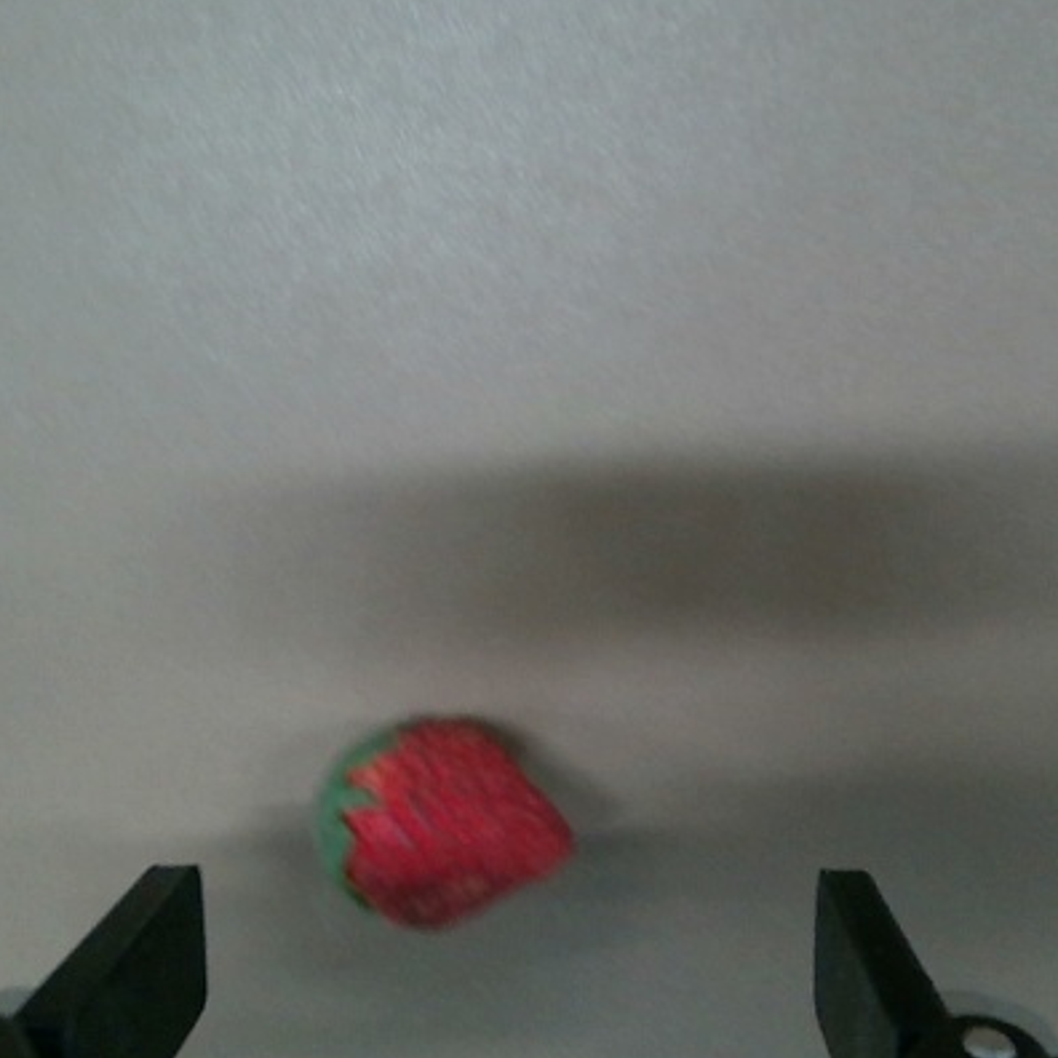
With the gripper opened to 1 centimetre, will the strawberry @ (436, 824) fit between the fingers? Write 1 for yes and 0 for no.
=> 0
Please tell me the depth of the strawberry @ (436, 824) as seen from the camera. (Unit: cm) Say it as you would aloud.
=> Sixteen centimetres
